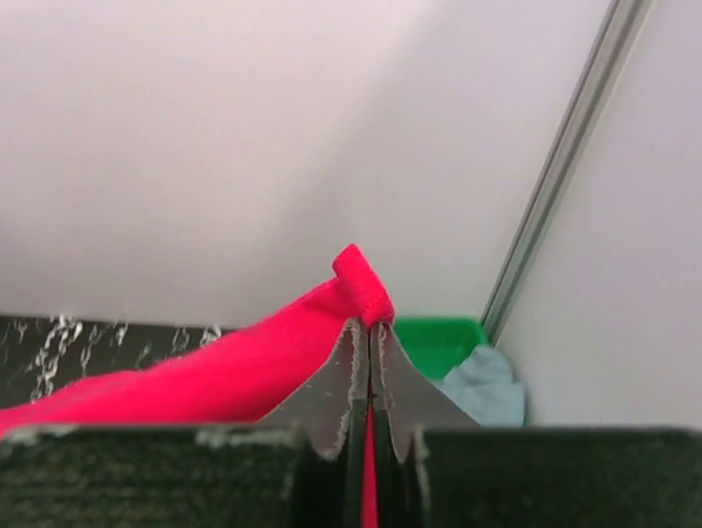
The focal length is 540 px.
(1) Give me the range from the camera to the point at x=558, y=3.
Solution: Depth: 55.4 centimeters.
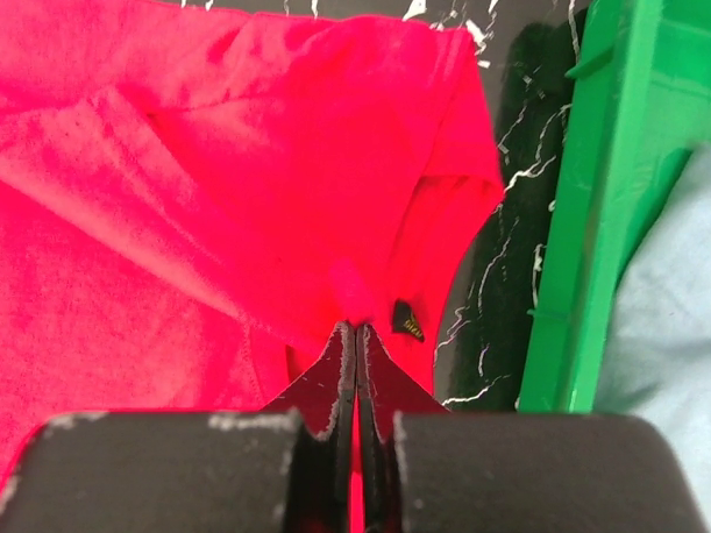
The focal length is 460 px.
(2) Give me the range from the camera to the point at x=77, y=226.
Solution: Depth: 19.7 centimeters.
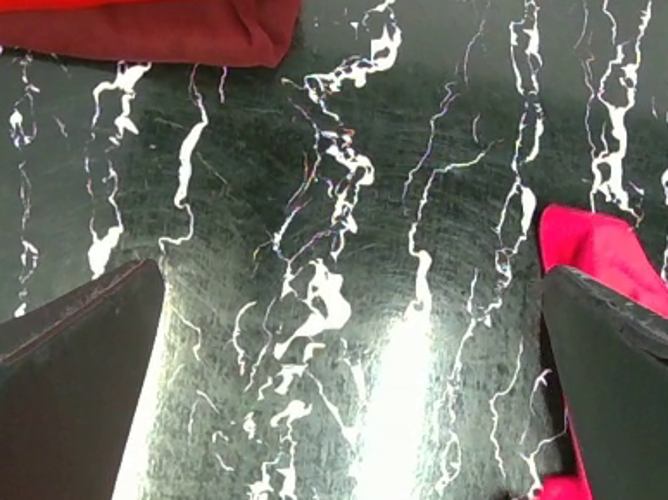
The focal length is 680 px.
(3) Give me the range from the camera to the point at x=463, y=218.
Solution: Depth: 39.1 centimeters.
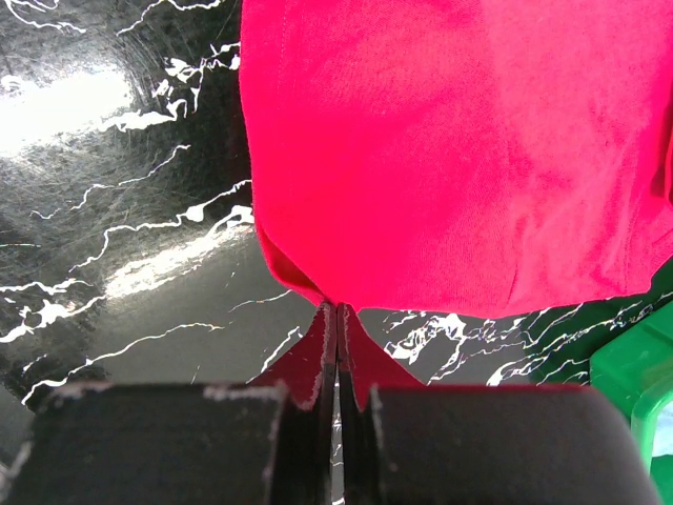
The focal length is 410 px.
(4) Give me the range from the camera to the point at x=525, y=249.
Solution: Depth: 23.3 centimeters.
